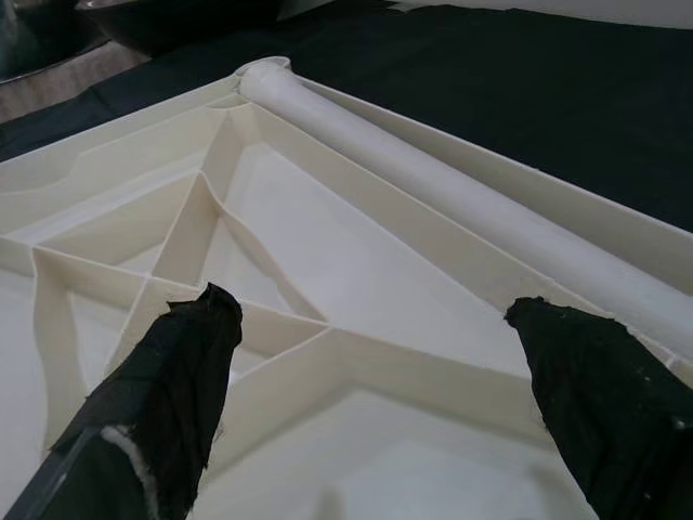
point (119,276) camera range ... 22 centimeters.
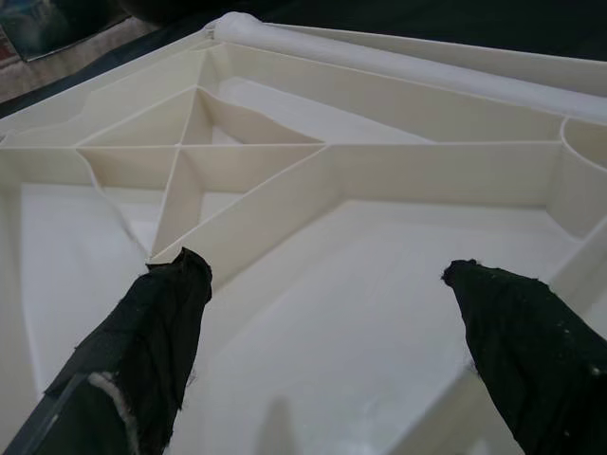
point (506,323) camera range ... 8 centimeters.
